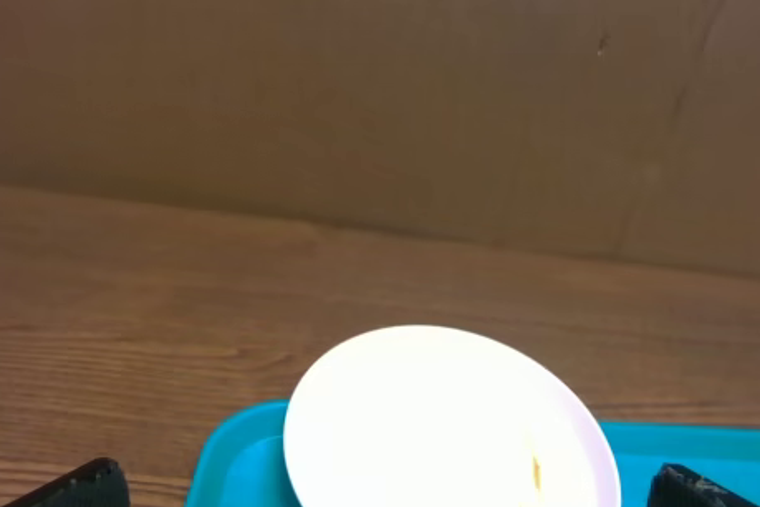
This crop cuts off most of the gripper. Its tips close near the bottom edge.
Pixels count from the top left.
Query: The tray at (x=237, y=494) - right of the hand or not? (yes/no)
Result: No.
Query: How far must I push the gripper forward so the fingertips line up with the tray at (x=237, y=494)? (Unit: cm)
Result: 13.7 cm.
